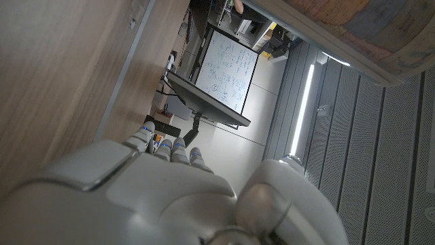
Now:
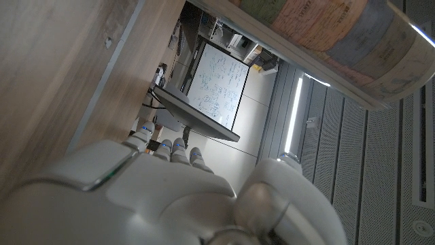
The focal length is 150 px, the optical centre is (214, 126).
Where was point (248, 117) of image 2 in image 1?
[256, 106]
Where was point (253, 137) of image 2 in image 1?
[261, 126]
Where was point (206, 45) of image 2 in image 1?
[214, 32]
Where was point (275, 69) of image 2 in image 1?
[285, 56]
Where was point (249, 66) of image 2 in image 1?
[258, 53]
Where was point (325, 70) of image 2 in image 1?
[342, 45]
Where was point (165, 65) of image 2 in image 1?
[175, 53]
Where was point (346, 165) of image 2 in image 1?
[357, 153]
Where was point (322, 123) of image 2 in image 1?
[334, 112]
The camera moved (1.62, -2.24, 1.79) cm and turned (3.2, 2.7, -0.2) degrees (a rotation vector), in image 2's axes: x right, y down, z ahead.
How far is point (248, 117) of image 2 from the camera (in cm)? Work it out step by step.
In image 1: (256, 106)
Lens distortion: small
Corrected for the turn = (256, 106) rotated by (-3.2, -2.7, 0.2) degrees = (248, 115)
Parallax in y = 115 - 117 = -2 px, too small to triangulate
Depth: about 243.7 cm
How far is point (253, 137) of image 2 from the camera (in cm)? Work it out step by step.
In image 1: (261, 126)
Lens distortion: small
Corrected for the turn = (261, 126) rotated by (-3.2, -2.7, 0.2) degrees = (253, 134)
Parallax in y = 134 - 137 = -3 px, too small to triangulate
Depth: about 243.5 cm
